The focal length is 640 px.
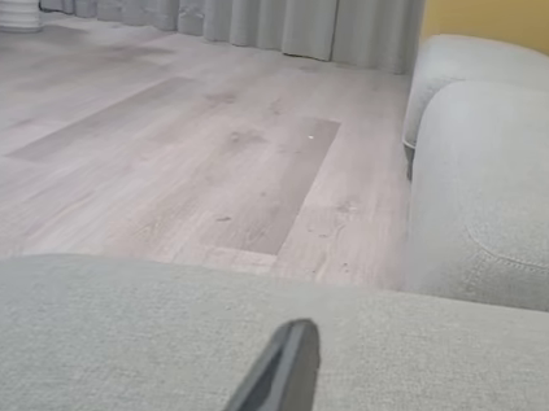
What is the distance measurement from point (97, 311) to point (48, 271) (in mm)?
79

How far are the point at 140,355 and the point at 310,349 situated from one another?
0.293 meters

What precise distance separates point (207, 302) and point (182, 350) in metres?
0.065

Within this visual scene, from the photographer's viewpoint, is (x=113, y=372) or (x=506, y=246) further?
(x=506, y=246)

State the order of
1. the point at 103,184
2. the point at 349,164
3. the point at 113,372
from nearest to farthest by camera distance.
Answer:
the point at 113,372
the point at 103,184
the point at 349,164

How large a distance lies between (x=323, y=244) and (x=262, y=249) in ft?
0.464

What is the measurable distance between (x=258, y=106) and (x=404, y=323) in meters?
2.173

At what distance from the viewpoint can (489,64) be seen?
1940 mm

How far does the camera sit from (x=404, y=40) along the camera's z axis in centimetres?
373.3

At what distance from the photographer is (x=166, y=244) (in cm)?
136.6

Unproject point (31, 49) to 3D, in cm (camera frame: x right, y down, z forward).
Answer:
(-97.3, -63.3, 302.4)

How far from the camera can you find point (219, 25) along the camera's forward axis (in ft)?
12.918

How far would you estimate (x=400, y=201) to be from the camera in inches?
68.58

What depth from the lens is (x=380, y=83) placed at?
335.9 centimetres

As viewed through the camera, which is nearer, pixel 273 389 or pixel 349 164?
pixel 273 389

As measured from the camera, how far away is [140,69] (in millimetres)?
2937

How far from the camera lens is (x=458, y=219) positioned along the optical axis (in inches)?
29.51

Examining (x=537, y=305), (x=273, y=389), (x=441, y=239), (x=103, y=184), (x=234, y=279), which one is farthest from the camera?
(x=103, y=184)

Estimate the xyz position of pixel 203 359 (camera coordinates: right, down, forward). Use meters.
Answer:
(-0.039, 0.087, 0.370)

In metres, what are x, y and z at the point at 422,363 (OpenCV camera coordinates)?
(0.087, 0.095, 0.367)

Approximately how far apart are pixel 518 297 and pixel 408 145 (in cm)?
129.9

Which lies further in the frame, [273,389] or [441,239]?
[441,239]

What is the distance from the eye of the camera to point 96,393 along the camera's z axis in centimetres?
34.0
